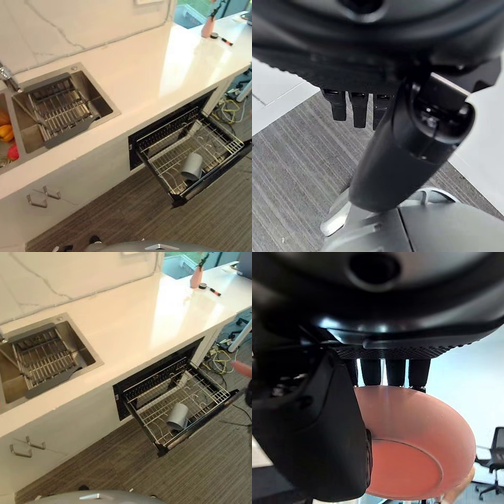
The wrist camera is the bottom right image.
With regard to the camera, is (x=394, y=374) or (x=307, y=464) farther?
(x=394, y=374)

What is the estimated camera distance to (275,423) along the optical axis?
0.050 m

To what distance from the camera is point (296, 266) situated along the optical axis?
0.042 metres

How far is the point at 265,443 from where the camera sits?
5.5cm

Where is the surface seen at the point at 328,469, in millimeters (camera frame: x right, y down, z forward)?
(-20, 36, 64)

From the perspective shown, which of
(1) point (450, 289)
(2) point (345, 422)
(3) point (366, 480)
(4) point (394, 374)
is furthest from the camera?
(4) point (394, 374)

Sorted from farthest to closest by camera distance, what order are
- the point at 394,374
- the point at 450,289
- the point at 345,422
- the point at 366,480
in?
the point at 394,374
the point at 366,480
the point at 345,422
the point at 450,289

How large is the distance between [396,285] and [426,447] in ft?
0.328

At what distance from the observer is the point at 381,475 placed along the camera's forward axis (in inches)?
5.76

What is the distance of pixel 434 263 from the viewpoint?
4.0 cm

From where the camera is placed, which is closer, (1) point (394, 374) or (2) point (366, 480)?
(2) point (366, 480)

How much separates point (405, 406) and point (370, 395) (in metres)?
0.026

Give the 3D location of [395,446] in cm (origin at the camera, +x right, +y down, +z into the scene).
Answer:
(1.4, 5.4, 12.3)

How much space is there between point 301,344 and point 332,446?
0.037 m

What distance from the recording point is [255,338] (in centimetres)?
5.6

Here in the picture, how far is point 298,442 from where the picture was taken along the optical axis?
55 mm

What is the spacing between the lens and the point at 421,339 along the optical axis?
60 mm

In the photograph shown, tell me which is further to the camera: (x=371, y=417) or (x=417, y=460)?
(x=417, y=460)

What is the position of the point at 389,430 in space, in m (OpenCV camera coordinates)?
(0.008, 0.036, 0.106)

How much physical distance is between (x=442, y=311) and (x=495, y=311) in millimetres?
17

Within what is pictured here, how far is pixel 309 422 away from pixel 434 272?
57mm

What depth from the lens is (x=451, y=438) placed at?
0.107 metres

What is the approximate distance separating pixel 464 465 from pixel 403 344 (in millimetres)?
112
